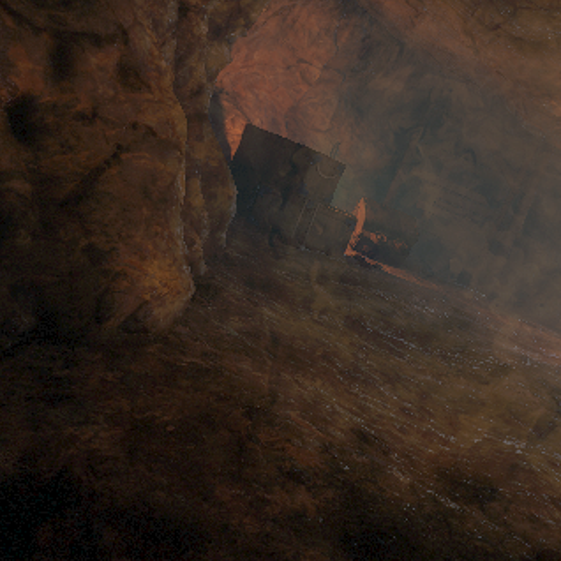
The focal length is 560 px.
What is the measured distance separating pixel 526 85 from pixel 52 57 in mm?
8740

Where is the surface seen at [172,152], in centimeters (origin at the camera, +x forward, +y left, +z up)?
(444, 78, 98)

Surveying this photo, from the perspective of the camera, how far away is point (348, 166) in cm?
1600

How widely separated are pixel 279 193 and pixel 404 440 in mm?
7473

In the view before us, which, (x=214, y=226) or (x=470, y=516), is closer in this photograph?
(x=470, y=516)

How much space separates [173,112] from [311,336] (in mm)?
2255

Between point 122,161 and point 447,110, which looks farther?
point 447,110

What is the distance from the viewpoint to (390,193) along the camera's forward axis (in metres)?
15.5

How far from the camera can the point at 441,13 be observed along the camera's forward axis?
32.0 feet

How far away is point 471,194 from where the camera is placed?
15.0 m

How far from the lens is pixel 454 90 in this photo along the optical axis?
48.8 ft

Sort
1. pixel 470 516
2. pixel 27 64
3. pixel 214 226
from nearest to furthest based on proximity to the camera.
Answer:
pixel 470 516 < pixel 27 64 < pixel 214 226

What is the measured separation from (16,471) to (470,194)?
14519mm

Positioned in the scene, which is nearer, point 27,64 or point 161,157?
point 27,64

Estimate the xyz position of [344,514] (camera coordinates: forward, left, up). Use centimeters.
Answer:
(267, -32, -108)

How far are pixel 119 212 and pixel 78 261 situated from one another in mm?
480

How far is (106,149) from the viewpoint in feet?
13.1

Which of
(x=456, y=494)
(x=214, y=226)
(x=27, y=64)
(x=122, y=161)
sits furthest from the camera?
(x=214, y=226)

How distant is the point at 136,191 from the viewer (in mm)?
3955

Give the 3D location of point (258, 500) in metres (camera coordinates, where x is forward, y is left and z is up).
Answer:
(2.55, 0.07, -0.94)

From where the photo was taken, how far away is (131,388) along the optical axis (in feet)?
10.3

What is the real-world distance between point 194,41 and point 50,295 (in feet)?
12.0

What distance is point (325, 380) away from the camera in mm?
4340
